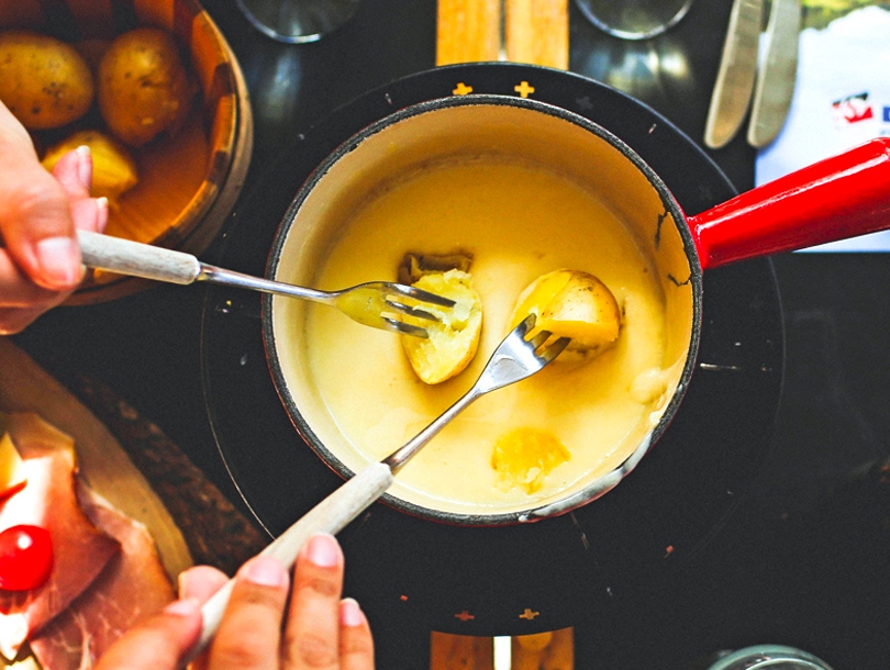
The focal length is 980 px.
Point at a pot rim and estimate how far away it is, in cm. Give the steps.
Location: (598, 482)
Endpoints: (311, 172), (654, 443)
Span in the image = sqrt((654 - 311)^2 + (443 - 172)^2) = 437 px
True span: about 19.2 cm
Depth = focal length * true span / span in the image = 980 * 19.2 / 437 = 43.1 cm
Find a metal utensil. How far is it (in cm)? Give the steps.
Location: (384, 472)
Endpoints: (189, 657), (548, 334)
Span in the image = sqrt((548 - 189)^2 + (657 - 334)^2) = 483 px
True span: about 19.4 cm
Depth = focal length * true span / span in the image = 980 * 19.4 / 483 = 39.4 cm
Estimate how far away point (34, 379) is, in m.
0.592
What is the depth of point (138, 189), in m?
0.582
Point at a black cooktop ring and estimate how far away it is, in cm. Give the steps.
Location: (548, 547)
Endpoints: (206, 354), (768, 446)
Span in the image = sqrt((768 - 206)^2 + (446 - 354)^2) = 569 px
True span: about 29.3 cm
Depth = focal length * true span / span in the image = 980 * 29.3 / 569 = 50.5 cm
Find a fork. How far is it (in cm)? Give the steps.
Location: (192, 270)
Endpoints: (80, 247), (440, 320)
Span in the image = sqrt((440 - 80)^2 + (320 - 247)^2) = 367 px
True span: about 15.7 cm
Depth = focal length * true span / span in the image = 980 * 15.7 / 367 = 41.9 cm
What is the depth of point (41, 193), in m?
0.407
